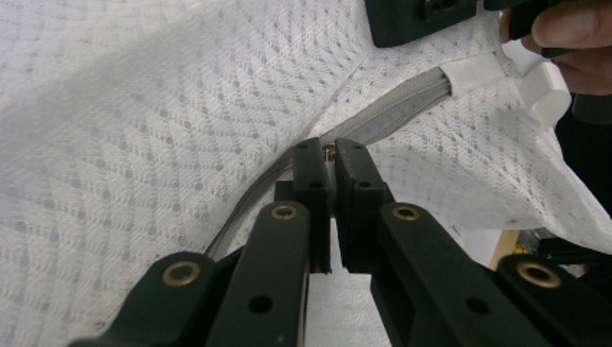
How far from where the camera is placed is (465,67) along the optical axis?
141 mm

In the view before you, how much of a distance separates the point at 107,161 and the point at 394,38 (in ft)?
0.38

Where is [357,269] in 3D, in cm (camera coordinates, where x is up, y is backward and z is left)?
(-2.8, -9.0, -1.5)

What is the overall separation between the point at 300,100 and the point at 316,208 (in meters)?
0.05

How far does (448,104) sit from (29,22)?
161mm

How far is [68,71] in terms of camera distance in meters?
0.10

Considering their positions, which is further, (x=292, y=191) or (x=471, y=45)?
(x=471, y=45)

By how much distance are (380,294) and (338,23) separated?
0.367 feet

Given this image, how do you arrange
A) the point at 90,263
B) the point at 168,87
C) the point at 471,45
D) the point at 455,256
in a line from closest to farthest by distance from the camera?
the point at 455,256 < the point at 90,263 < the point at 168,87 < the point at 471,45

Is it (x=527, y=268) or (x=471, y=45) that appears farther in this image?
(x=471, y=45)

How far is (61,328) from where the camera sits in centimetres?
8.3

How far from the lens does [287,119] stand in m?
0.12

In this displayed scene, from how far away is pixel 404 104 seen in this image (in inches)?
5.34

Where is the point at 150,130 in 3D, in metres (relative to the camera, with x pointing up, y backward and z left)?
(0.014, -0.106, 0.052)

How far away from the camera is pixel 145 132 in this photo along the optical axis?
0.345ft

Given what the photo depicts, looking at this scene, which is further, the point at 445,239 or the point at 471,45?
the point at 471,45

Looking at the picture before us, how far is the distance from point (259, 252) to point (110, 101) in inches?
3.08

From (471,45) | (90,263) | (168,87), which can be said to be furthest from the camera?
(471,45)

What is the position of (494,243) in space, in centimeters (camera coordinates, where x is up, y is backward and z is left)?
(-4.2, -18.4, -11.3)

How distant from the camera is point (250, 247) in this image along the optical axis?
65 millimetres

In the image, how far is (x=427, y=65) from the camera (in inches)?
5.50

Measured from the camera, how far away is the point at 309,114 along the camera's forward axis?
123 mm
